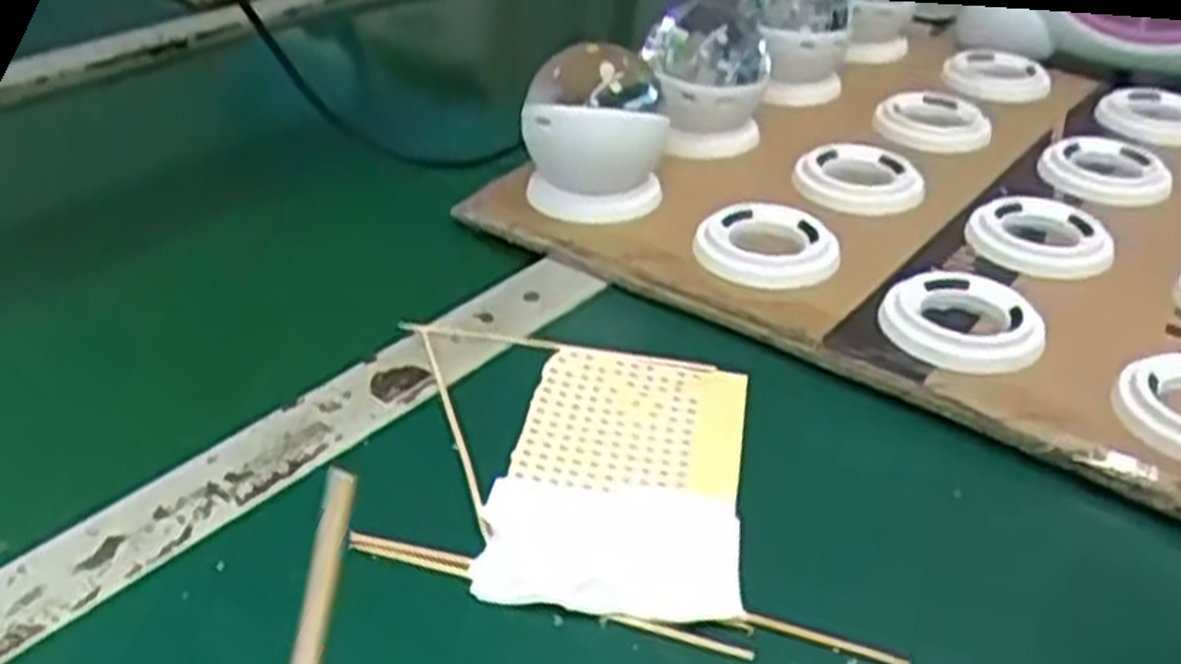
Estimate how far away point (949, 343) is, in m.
0.503
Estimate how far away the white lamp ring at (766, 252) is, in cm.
57.6
